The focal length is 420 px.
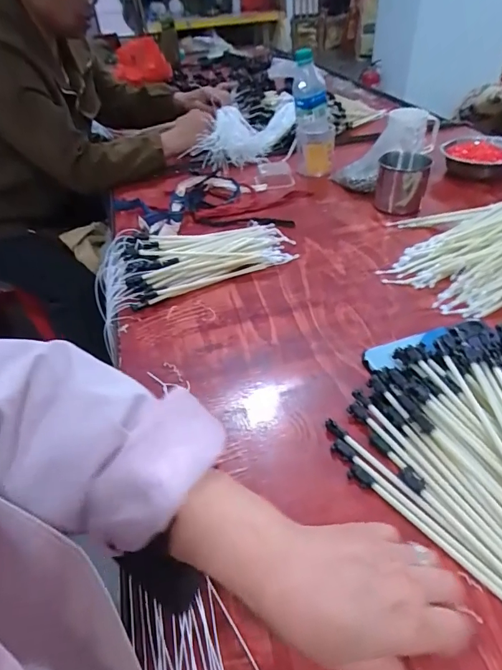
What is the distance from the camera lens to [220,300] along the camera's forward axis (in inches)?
24.01

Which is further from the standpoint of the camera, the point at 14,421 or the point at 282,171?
the point at 282,171

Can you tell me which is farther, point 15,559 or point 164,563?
point 164,563

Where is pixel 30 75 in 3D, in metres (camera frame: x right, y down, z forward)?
(-0.395, -0.465, 0.762)

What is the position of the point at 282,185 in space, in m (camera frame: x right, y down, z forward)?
(0.067, -0.318, 0.901)

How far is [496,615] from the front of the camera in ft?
0.994

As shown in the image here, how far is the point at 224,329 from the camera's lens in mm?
555

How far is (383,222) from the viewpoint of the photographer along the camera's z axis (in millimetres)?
762

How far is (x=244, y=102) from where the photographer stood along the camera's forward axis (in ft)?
3.653

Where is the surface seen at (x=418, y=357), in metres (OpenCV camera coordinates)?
(0.177, 0.024, 0.449)

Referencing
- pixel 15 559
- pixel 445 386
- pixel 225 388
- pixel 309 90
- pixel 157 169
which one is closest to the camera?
pixel 15 559

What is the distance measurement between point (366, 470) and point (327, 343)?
0.593ft

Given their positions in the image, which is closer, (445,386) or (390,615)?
(390,615)

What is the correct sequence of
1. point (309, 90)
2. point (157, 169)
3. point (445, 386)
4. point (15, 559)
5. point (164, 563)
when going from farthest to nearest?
point (157, 169) > point (309, 90) > point (445, 386) > point (164, 563) > point (15, 559)

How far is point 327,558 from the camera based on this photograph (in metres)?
0.245

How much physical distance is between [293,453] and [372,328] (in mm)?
222

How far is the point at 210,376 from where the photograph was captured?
1.618ft

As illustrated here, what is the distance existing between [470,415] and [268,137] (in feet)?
2.973

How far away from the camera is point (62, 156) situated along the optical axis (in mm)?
936

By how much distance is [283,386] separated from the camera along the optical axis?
0.475m

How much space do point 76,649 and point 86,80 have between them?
3.890 ft

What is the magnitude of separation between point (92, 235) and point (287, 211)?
501mm

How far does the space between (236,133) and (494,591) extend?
998 millimetres
